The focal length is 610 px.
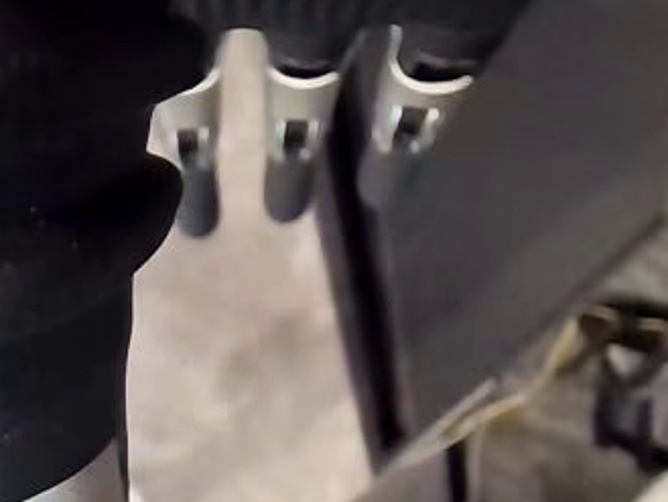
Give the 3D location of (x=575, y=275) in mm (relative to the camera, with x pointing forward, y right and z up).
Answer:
(525, 190, -21)

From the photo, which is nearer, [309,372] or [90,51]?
[90,51]

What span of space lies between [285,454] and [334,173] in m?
0.163

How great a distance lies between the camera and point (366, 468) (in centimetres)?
41.2

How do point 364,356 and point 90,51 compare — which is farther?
point 364,356

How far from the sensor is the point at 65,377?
6.5 cm

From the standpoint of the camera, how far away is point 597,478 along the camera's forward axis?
124.2cm

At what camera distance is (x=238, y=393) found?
30.5 centimetres

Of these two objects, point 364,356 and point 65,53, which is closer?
point 65,53

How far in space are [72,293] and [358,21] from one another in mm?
50

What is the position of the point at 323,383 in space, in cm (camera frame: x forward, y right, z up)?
(34.8, -0.6, -7.5)

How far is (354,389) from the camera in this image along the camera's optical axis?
0.371m

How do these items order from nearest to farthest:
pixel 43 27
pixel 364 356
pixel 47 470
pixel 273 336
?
pixel 43 27 → pixel 47 470 → pixel 273 336 → pixel 364 356

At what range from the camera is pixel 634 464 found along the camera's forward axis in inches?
44.73

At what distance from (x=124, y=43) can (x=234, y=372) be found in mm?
259

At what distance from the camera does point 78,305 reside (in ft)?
0.193

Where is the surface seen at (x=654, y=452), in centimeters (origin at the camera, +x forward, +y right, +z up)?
(103.9, 50.1, -32.1)

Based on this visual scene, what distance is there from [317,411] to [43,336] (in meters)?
0.308

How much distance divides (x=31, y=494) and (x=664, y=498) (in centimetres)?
115.3

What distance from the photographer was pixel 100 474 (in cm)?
7.6

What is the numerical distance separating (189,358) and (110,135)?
23.2cm

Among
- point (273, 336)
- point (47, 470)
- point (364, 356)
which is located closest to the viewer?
point (47, 470)

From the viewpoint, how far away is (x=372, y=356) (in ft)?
1.215
